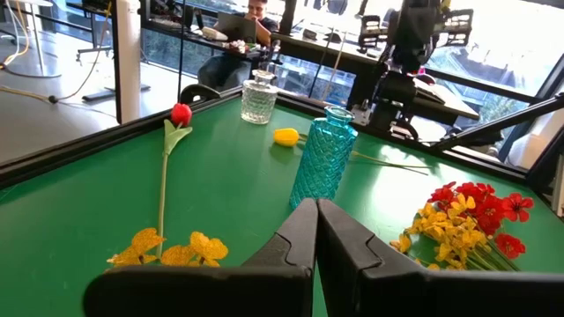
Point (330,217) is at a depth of 0.3 feet.
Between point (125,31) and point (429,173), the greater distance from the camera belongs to point (125,31).
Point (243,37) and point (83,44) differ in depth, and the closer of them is point (243,37).
